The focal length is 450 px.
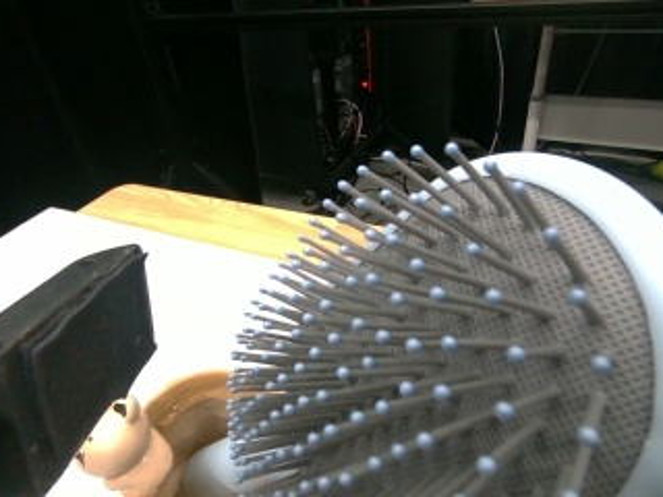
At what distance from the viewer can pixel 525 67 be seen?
136.9 centimetres

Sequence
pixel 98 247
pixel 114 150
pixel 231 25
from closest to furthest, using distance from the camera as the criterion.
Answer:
pixel 98 247, pixel 231 25, pixel 114 150

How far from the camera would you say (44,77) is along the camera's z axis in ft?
3.78

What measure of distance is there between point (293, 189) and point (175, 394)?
144.1 cm

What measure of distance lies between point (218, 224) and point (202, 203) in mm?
57

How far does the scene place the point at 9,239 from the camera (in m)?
0.47

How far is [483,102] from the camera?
1.49 m

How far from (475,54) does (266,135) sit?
2.330 feet

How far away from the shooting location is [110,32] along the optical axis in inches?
50.40

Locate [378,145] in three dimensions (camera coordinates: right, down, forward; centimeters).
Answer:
(20.1, -44.1, 193.6)

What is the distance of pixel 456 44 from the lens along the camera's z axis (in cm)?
140.8

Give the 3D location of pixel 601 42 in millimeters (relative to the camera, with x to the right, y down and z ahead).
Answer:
(824, -628, 1358)

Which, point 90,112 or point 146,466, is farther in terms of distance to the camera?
point 90,112

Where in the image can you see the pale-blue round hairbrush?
(519, 353)

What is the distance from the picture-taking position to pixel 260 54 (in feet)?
4.25

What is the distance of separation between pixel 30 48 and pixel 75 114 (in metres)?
0.19

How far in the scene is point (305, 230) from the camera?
0.46 m

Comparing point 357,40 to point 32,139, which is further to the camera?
point 357,40
